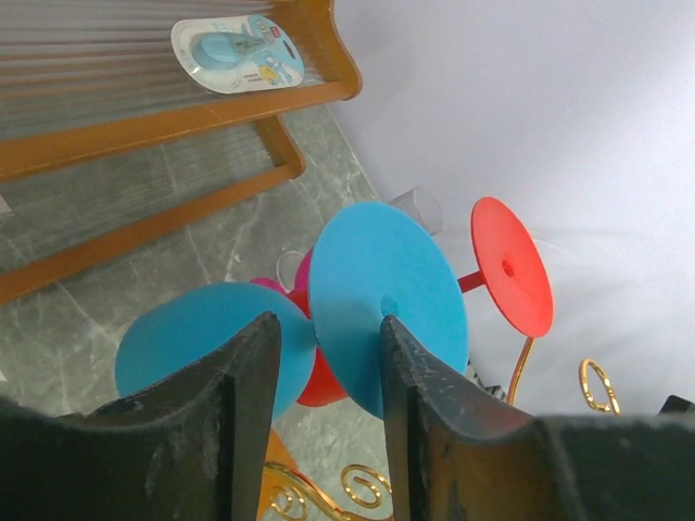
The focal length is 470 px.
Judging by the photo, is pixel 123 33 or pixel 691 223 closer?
pixel 123 33

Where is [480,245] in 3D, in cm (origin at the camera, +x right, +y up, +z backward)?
(6.1, 0.7, -21.6)

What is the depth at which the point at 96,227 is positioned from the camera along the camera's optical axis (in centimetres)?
43.5

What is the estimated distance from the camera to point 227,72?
1.333 feet

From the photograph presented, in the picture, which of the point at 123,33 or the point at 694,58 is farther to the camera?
the point at 694,58

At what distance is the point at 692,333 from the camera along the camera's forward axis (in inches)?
27.21

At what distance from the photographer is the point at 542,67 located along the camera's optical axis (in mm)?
661

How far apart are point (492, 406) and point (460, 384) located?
13 millimetres

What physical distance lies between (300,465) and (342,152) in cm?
49.0

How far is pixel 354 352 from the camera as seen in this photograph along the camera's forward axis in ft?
0.450

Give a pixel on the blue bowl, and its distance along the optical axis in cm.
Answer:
(176, 337), 21.5 cm

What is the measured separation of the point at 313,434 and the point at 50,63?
443 mm

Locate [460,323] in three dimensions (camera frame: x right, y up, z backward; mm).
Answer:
(42, -23, -172)

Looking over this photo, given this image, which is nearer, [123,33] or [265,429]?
[265,429]

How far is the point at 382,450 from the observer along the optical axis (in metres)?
0.612

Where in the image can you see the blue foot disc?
(382, 277)

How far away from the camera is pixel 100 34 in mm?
376

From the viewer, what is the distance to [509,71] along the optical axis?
683 mm

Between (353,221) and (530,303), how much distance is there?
12.6 cm
